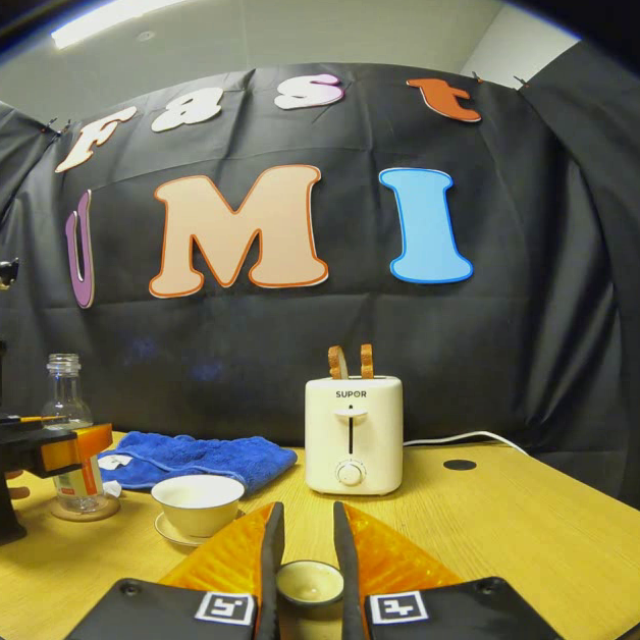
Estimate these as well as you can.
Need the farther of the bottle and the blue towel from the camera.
the blue towel
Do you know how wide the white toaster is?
12.3 cm
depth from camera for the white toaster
38.5 cm
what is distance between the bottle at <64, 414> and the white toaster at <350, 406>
33.3 cm
